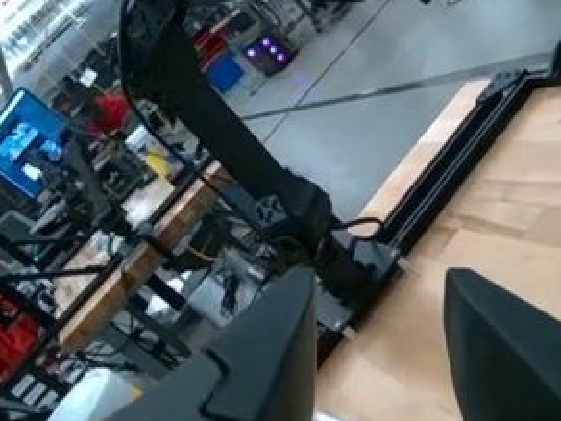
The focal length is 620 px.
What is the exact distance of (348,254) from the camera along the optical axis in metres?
0.77

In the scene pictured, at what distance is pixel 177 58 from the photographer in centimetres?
63.4

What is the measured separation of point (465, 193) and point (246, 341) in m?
0.74

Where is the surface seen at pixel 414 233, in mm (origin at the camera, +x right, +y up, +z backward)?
(170, -29, -782)

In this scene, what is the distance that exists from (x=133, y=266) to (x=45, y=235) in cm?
167.4

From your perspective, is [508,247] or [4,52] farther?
[4,52]

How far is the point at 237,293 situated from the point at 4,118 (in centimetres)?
157.1

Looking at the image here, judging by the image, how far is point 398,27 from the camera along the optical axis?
4.87 m

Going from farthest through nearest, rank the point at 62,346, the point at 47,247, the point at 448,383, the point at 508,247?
the point at 47,247 → the point at 62,346 → the point at 508,247 → the point at 448,383

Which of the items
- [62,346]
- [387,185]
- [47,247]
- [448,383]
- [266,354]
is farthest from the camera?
[47,247]

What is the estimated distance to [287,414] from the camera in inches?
2.92

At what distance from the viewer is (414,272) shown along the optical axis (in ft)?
2.42

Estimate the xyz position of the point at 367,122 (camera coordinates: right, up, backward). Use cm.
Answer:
(55.9, 56.2, -390.6)

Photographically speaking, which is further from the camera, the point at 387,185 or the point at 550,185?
the point at 387,185

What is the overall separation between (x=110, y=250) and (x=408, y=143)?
5.638 ft

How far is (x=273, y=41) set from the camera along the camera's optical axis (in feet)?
20.11

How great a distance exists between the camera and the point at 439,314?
2.132 feet

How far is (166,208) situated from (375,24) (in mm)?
3820

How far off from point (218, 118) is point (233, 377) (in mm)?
615

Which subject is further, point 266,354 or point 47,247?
point 47,247

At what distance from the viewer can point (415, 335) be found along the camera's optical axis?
2.150ft

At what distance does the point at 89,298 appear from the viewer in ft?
6.50

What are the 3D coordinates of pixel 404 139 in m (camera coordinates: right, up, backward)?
(0.667, 0.382, -3.285)
